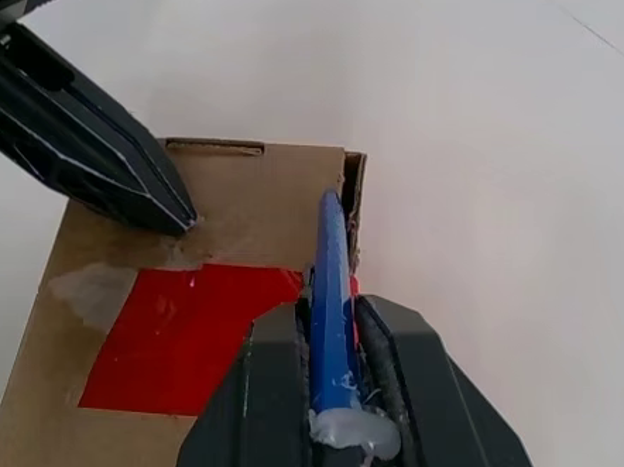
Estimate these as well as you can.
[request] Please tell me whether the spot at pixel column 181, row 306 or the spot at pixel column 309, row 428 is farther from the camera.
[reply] the spot at pixel column 181, row 306
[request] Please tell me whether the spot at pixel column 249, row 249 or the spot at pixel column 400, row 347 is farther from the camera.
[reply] the spot at pixel column 249, row 249
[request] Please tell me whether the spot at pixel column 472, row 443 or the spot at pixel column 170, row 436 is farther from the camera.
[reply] the spot at pixel column 170, row 436
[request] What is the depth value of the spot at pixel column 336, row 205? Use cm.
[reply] about 13.9 cm
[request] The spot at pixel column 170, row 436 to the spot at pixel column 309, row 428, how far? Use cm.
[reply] about 7.4 cm
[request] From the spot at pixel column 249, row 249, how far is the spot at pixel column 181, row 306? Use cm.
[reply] about 2.4 cm
